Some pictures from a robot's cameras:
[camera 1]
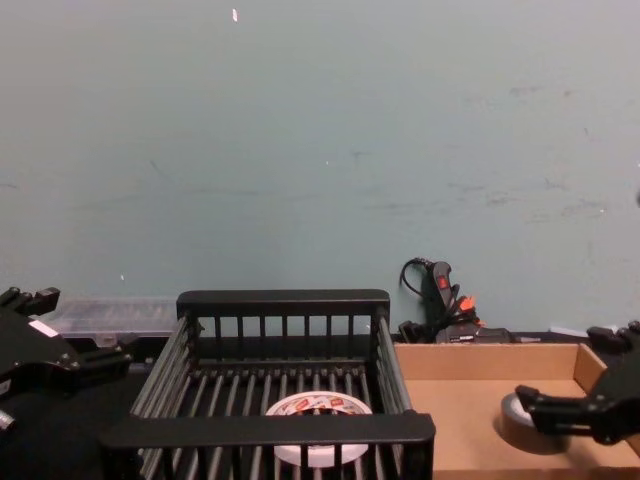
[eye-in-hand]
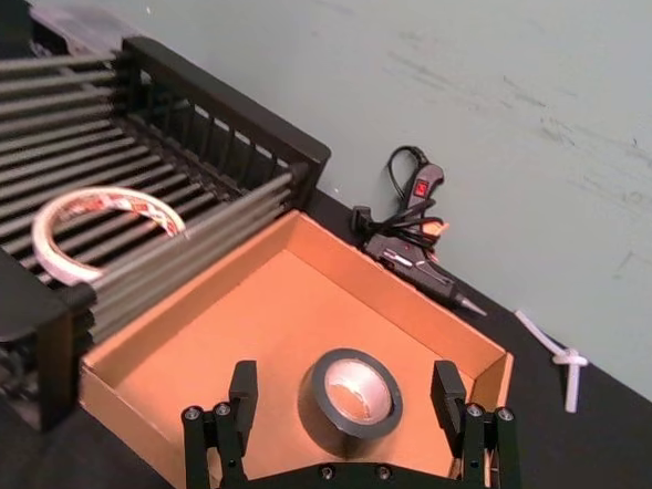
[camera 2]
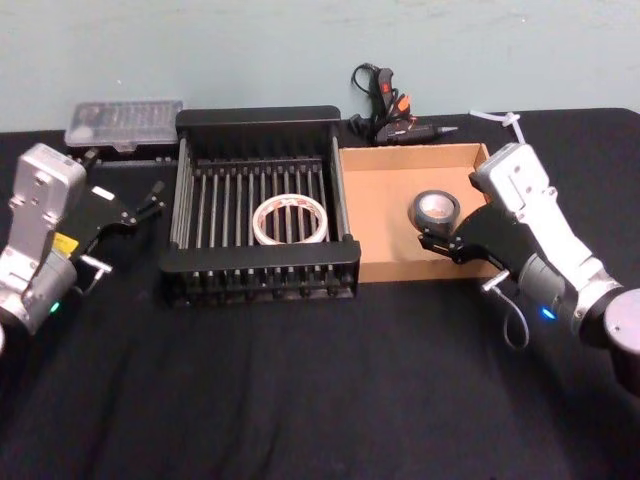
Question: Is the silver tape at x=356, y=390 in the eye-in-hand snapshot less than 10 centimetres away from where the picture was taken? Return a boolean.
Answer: False

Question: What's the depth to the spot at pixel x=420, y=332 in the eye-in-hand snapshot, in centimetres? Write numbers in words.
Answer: Thirty-five centimetres

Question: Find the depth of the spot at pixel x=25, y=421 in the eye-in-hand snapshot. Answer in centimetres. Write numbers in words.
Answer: Twenty-one centimetres

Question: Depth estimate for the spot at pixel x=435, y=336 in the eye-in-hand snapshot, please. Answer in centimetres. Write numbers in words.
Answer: Thirty-four centimetres

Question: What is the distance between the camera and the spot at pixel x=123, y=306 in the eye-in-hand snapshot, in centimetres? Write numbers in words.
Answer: Twenty-two centimetres

